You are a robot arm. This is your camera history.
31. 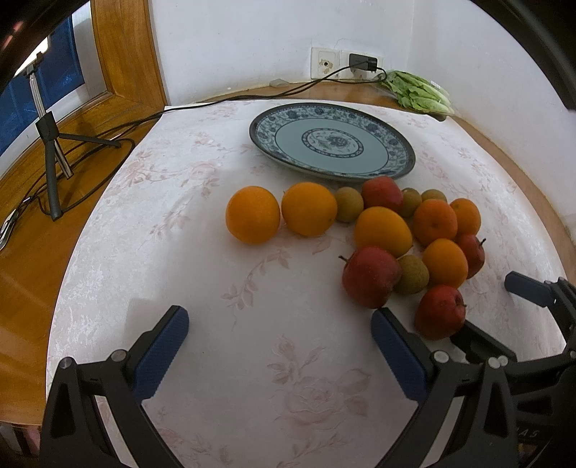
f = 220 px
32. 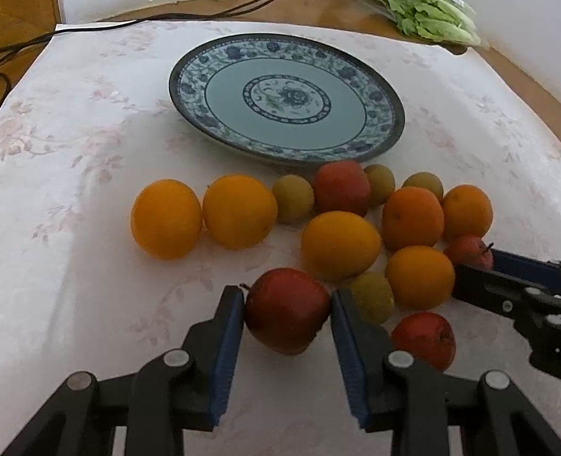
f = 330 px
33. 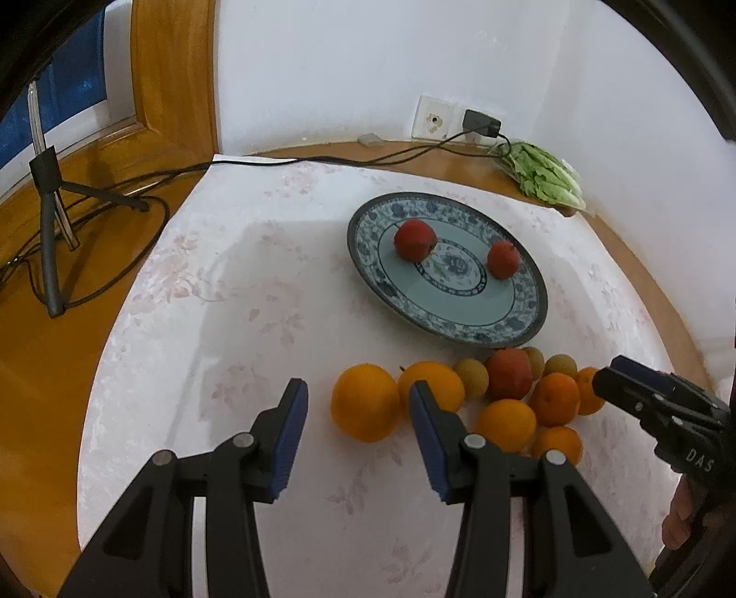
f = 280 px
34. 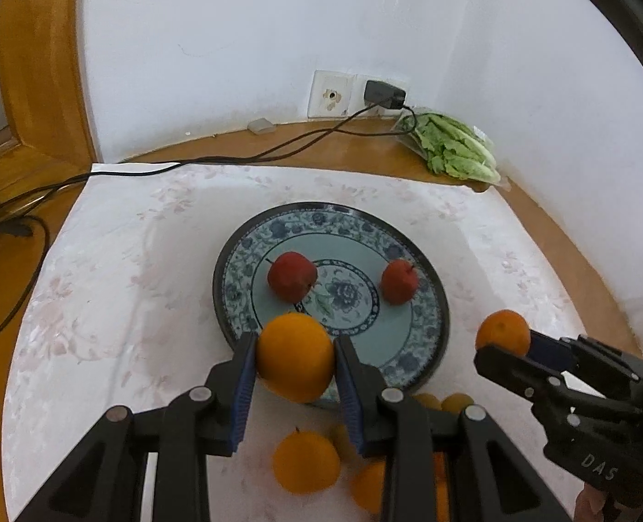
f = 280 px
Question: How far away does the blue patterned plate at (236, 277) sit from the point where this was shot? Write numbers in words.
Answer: nineteen centimetres

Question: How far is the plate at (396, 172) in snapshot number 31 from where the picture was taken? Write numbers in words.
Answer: seventeen centimetres

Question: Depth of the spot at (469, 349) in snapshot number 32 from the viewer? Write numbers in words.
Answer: fifteen centimetres

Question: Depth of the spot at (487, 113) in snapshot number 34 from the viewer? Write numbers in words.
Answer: fifty-three centimetres

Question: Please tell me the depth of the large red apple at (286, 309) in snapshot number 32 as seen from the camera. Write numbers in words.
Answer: eleven centimetres

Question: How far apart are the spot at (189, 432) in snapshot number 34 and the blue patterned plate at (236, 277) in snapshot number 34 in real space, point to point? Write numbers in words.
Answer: fourteen centimetres

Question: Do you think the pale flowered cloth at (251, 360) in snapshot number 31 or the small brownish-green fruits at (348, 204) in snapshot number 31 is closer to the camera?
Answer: the pale flowered cloth

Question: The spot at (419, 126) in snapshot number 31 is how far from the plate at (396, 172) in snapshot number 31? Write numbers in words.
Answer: twenty-three centimetres

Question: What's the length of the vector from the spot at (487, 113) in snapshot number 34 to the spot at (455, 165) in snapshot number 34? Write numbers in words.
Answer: twenty-nine centimetres

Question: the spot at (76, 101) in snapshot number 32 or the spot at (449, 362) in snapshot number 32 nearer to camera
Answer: the spot at (449, 362) in snapshot number 32

